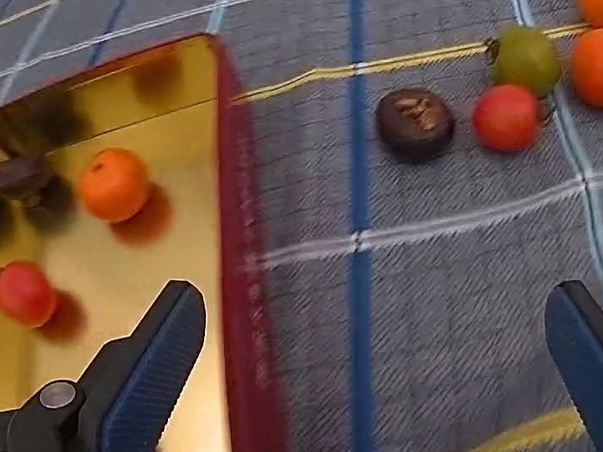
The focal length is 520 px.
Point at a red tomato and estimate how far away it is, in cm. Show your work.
Location: (506, 118)
Edge pixels: (471, 118), (540, 118)
Apparent size = 540 - 471 = 69 px
True size ≈ 3.1 cm
Distance = focal length * true size / apparent size = 520 * 3.1 / 69 = 23.4 cm
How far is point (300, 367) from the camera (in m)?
0.19
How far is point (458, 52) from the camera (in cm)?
29.0
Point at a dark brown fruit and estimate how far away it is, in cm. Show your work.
Location: (413, 122)
Edge pixels: (375, 125), (453, 125)
Apparent size = 453 - 375 = 78 px
True size ≈ 3.6 cm
Distance = focal length * true size / apparent size = 520 * 3.6 / 78 = 24.0 cm
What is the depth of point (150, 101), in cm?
28.4
